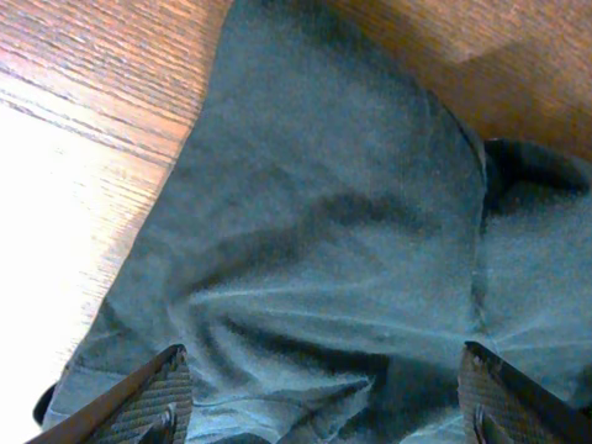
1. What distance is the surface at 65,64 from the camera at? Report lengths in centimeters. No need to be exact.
15
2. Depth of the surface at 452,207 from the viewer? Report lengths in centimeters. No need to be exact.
14
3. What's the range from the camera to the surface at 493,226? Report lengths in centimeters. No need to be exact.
14
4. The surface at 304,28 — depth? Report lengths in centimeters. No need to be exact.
12
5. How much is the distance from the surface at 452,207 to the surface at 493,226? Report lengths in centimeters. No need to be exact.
2
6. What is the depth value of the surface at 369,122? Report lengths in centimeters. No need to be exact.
13
